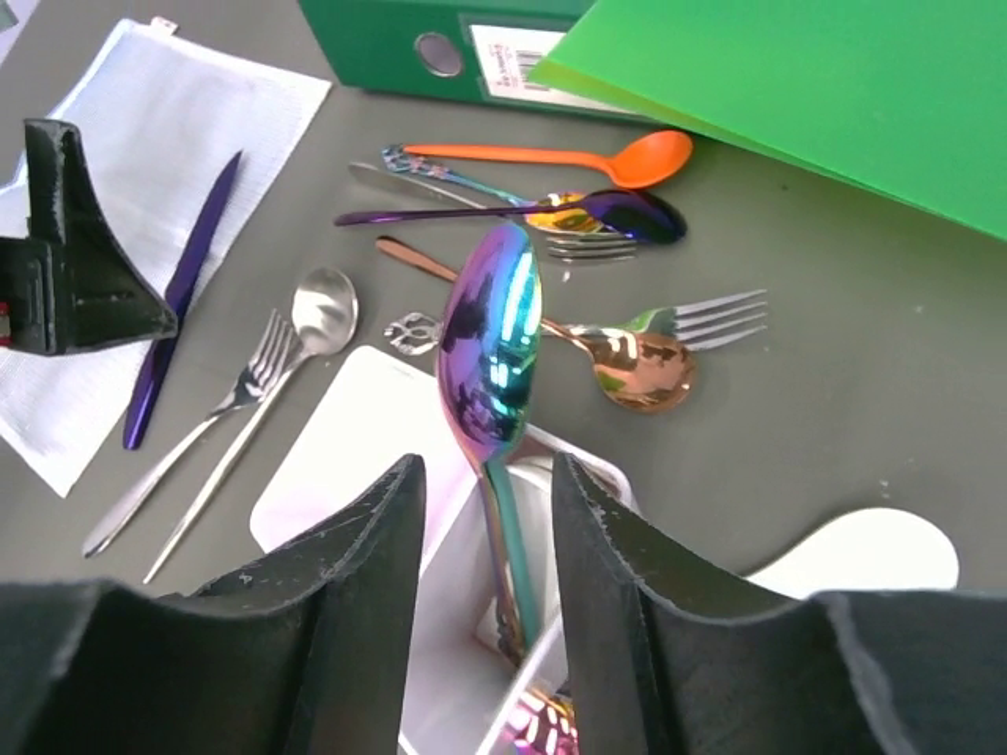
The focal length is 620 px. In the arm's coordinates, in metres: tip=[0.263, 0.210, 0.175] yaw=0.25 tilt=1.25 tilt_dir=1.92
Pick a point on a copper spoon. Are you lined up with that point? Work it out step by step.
Copper spoon: pixel (645, 370)
Going straight down, the gripper lands at: (532, 498)
Gap right in the image ≈ 0.034 m
Gap up in the image ≈ 0.072 m
Image right, in the arm's axes = (cos(yaw), sin(yaw)) = (cos(0.25), sin(0.25)) = (0.969, 0.247)
Image up, in the arm's axes = (-sin(yaw), cos(yaw)) = (-0.247, 0.969)
Move = gap right * image right + gap up * image up = 0.034 * (0.969, 0.247) + 0.072 * (-0.247, 0.969) = (0.015, 0.078) m
New position = tip + move = (0.263, 0.210) + (0.015, 0.078) = (0.278, 0.288) m
Length of the move = sqrt(0.015^2 + 0.078^2) = 0.079 m
Lined up (within 0.02 m)? 0.079 >= 0.02, so no
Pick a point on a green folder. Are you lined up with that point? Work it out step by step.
Green folder: pixel (878, 95)
Going straight down, the gripper lands at: (532, 498)
Gap right in the image ≈ 0.129 m
Gap up in the image ≈ 0.145 m
Image right, in the arm's axes = (cos(yaw), sin(yaw)) = (cos(0.25), sin(0.25)) = (0.969, 0.247)
Image up, in the arm's axes = (-sin(yaw), cos(yaw)) = (-0.247, 0.969)
Move = gap right * image right + gap up * image up = 0.129 * (0.969, 0.247) + 0.145 * (-0.247, 0.969) = (0.089, 0.172) m
New position = tip + move = (0.263, 0.210) + (0.089, 0.172) = (0.352, 0.382) m
Length of the move = sqrt(0.089^2 + 0.172^2) = 0.194 m
Lined up (within 0.02 m)? 0.194 >= 0.02, so no
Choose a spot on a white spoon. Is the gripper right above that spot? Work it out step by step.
White spoon: pixel (872, 549)
Going straight down, the gripper lands at: (532, 498)
Gap right in the image ≈ 0.117 m
Gap up in the image ≈ -0.010 m
Image right, in the arm's axes = (cos(yaw), sin(yaw)) = (cos(0.25), sin(0.25)) = (0.969, 0.247)
Image up, in the arm's axes = (-sin(yaw), cos(yaw)) = (-0.247, 0.969)
Move = gap right * image right + gap up * image up = 0.117 * (0.969, 0.247) + (-0.010) * (-0.247, 0.969) = (0.116, 0.019) m
New position = tip + move = (0.263, 0.210) + (0.116, 0.019) = (0.379, 0.229) m
Length of the move = sqrt(0.116^2 + 0.019^2) = 0.118 m
Lined up (within 0.02 m)? 0.118 >= 0.02, so no
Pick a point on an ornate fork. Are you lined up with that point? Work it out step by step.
Ornate fork: pixel (260, 376)
Going straight down, the gripper lands at: (532, 498)
Gap right in the image ≈ -0.194 m
Gap up in the image ≈ 0.100 m
Image right, in the arm's axes = (cos(yaw), sin(yaw)) = (cos(0.25), sin(0.25)) = (0.969, 0.247)
Image up, in the arm's axes = (-sin(yaw), cos(yaw)) = (-0.247, 0.969)
Move = gap right * image right + gap up * image up = -0.194 * (0.969, 0.247) + 0.100 * (-0.247, 0.969) = (-0.213, 0.049) m
New position = tip + move = (0.263, 0.210) + (-0.213, 0.049) = (0.050, 0.259) m
Length of the move = sqrt((-0.213)^2 + 0.049^2) = 0.219 m
Lined up (within 0.02 m)? 0.219 >= 0.02, so no
